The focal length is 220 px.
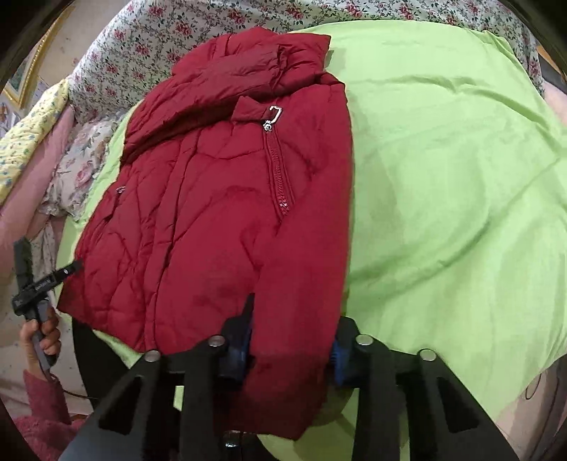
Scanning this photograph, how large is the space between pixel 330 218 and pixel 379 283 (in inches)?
2.51

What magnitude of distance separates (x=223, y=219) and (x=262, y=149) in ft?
0.277

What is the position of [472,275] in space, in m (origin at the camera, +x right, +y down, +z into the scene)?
(0.135, 0.023, 0.116)

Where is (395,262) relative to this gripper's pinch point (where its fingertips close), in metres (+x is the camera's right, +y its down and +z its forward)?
(0.076, -0.022, 0.014)

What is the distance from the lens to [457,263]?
0.124m

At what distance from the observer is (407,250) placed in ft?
0.469

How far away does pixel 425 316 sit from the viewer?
12.0cm

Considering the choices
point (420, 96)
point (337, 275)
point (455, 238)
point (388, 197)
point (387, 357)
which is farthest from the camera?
point (420, 96)

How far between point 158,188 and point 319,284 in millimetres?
275

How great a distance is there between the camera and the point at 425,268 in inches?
5.25

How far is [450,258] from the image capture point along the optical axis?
128 mm

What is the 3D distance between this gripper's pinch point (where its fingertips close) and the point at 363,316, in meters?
0.053

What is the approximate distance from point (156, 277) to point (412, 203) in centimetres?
25.9

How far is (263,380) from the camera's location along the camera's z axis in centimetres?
7.3

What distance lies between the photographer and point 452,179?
14.9 centimetres

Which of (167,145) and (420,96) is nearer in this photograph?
(420,96)

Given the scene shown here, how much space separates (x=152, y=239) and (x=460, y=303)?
1.050 ft

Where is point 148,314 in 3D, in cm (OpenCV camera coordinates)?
(-14.9, 7.6, 19.2)

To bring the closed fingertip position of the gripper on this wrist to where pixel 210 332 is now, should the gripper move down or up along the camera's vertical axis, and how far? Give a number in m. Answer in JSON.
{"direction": "down", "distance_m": 0.033}

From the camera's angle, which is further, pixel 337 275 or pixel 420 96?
pixel 420 96

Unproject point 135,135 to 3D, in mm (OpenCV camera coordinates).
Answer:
(-298, -210, 314)

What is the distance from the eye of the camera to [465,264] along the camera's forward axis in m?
0.121

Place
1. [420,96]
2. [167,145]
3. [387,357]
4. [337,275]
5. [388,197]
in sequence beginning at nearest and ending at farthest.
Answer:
[387,357]
[337,275]
[388,197]
[420,96]
[167,145]

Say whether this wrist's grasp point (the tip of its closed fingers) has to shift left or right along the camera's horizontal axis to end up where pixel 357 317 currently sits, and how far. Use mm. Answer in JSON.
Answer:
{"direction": "right", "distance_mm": 47}

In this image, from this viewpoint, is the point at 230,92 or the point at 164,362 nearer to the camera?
the point at 164,362

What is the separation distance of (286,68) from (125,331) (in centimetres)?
41.9

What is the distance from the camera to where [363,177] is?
7.03 inches
